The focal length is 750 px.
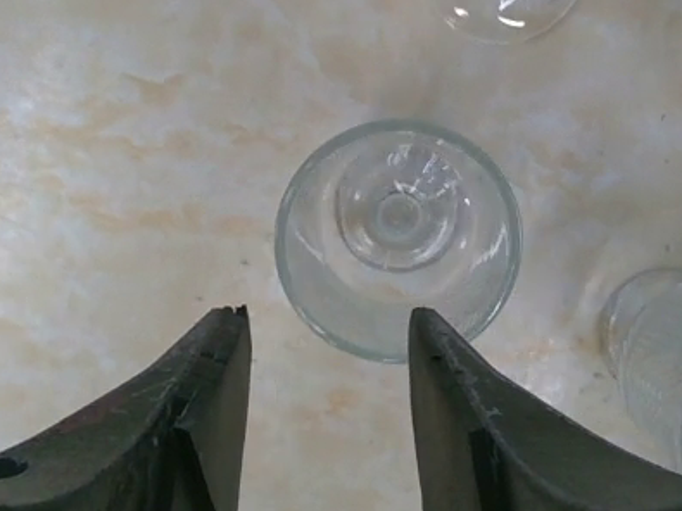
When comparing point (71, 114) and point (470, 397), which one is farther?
point (71, 114)

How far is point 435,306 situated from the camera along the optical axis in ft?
1.050

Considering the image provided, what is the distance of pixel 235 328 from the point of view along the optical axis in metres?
0.128

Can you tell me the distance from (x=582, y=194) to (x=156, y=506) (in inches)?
10.50

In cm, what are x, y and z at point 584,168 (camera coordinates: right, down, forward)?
(10.1, -3.6, 30.8)

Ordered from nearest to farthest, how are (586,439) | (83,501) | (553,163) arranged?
1. (83,501)
2. (586,439)
3. (553,163)

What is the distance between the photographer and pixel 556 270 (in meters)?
0.315

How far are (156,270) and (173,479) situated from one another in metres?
0.253

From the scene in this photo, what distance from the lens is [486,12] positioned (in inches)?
11.85

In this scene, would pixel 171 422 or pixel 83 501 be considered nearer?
pixel 83 501

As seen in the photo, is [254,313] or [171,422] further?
[254,313]

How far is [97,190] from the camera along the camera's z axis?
325 millimetres

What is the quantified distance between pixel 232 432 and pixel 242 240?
207 millimetres

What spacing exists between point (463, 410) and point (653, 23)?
0.259 metres

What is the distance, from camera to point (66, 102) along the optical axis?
320 millimetres

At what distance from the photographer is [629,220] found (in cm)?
30.9

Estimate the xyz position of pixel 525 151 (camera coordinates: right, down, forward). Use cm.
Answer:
(7.7, -4.4, 30.9)

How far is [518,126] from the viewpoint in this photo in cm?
30.7

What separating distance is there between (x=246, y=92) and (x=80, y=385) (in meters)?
0.152

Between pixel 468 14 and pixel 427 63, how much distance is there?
0.026m

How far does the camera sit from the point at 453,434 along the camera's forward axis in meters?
0.092

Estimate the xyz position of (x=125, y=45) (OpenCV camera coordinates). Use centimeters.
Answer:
(-9.2, -9.0, 31.5)

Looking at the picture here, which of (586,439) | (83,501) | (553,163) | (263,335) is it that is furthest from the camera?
(263,335)
